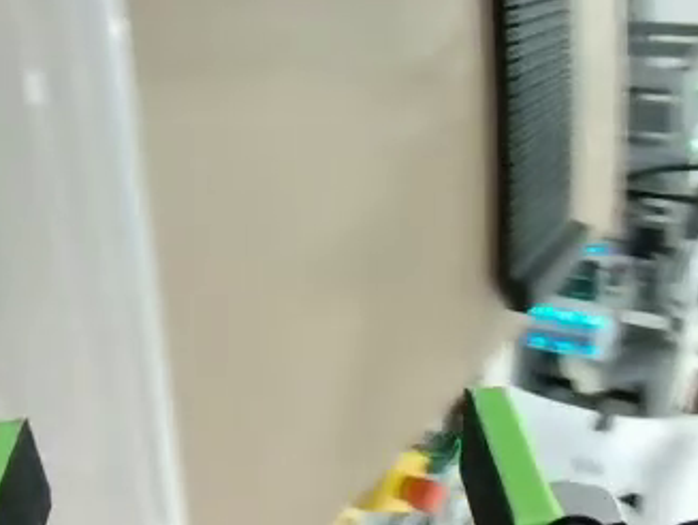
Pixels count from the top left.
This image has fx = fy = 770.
**Estimate, in the real 3D scene, the distance from the surface at (x=556, y=325) to the surface at (x=684, y=333).**
52.3 cm

**From where this photo was taken, how far away is the surface at (x=92, y=165)?**
23.5 cm

**Can you tell how far the surface at (x=35, y=24) is from the camera?**
22.7 cm

**Find the real distance, not the image one, between the surface at (x=1, y=398) and the surface at (x=92, y=165).**
13.9 cm

**How far is it from the surface at (x=35, y=24) over to the surface at (x=647, y=150)?**
241.8 cm

